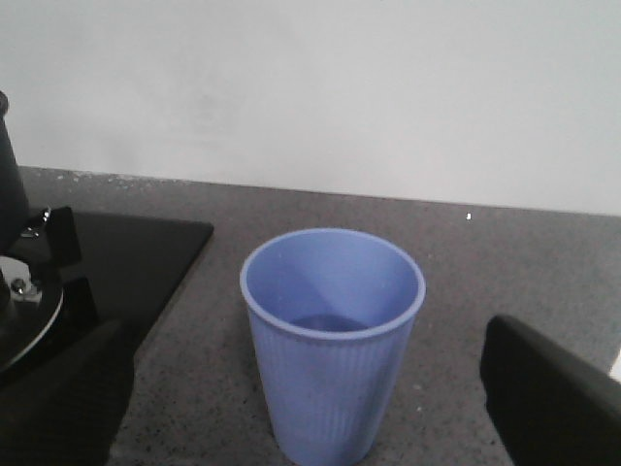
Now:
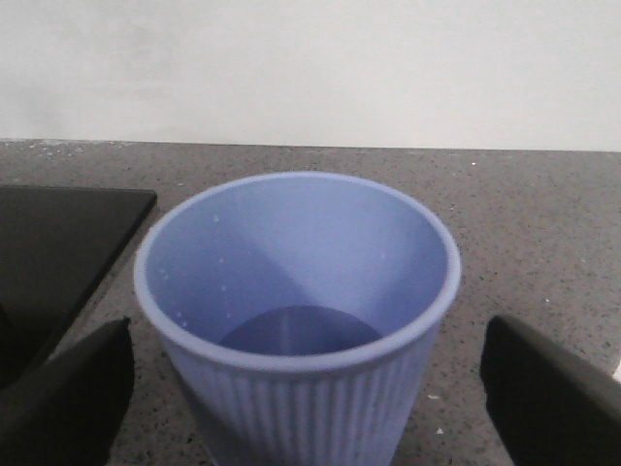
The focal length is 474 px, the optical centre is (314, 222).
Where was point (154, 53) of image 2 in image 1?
[216, 115]
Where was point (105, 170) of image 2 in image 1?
[170, 204]
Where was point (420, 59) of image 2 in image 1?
[427, 131]
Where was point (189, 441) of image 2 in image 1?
[245, 402]
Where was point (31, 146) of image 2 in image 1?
[109, 179]
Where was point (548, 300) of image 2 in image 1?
hidden
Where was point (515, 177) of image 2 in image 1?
[501, 229]
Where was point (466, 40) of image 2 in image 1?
[464, 118]
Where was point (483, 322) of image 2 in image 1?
[460, 339]
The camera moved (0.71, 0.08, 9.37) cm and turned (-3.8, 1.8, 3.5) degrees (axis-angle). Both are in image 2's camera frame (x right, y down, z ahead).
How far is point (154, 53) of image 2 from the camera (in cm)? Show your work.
Match in image 1: (216, 115)
Lens distortion: small
With the camera's turn undone = (216, 115) rotated by (3.8, -1.8, -3.5) degrees = (191, 87)
Shift in x = 191 - 154 = 37 px
Pixels from centre = 191 - 314 = -123 px
Depth = (focal length × move right - pixels from centre × move ahead) / shift = (474 × 0.71 - (-123) × 9.37) / 37 = (336.54 - (-1152.51)) / 37 = 1489.05 / 37 = 40.2 cm
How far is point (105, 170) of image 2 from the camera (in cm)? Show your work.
Match in image 1: (170, 204)
Lens distortion: small
With the camera's turn undone = (170, 204) rotated by (3.8, -1.8, -3.5) degrees = (151, 181)
Shift in x = 151 - 105 = 46 px
Pixels from centre = 151 - 314 = -163 px
Depth = (focal length × move right - pixels from centre × move ahead) / shift = (474 × 0.71 - (-163) × 9.37) / 46 = (336.54 - (-1527.31)) / 46 = 1863.85 / 46 = 40.5 cm
